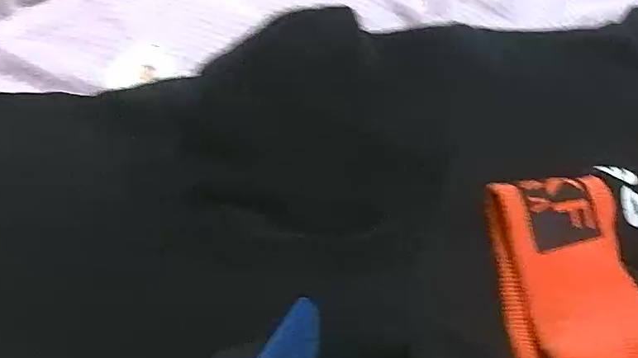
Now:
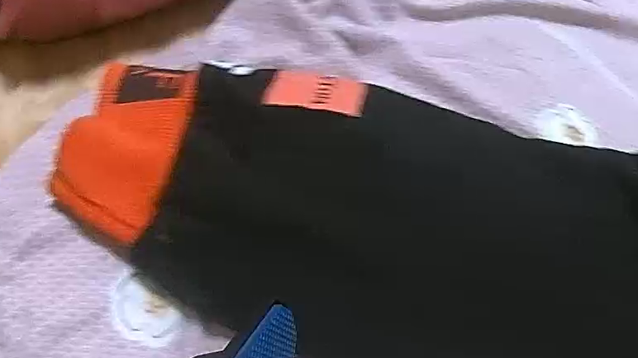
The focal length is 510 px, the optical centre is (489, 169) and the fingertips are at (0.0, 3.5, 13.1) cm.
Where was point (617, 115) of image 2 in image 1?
[209, 33]
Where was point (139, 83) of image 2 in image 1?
out of view
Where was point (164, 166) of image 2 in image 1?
out of view
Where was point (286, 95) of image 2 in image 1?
out of view
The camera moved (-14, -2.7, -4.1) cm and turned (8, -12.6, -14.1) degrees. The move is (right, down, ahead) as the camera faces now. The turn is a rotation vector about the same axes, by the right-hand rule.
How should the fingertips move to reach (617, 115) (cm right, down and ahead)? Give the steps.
Same point in image 1: (209, 33)
Lens distortion: too large to triangulate
Estimated depth: about 28.0 cm
Right of the camera: about 7.2 cm
Down from the camera: about -3.1 cm
Offset = (right, down, depth) - fingertips = (7.2, -3.1, 28.0) - (0.0, 3.5, 13.1) = (7.2, -6.6, 14.9) cm
Between the fingers? no
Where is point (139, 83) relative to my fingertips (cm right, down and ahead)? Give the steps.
Same point in image 1: out of view, so can't triangulate
Estimated depth: about 17.9 cm
Right of the camera: about -15.0 cm
Down from the camera: about -3.7 cm
Offset = (right, down, depth) - fingertips = (-15.0, -3.7, 17.9) - (0.0, 3.5, 13.1) = (-15.0, -7.2, 4.8) cm
Between the fingers? no
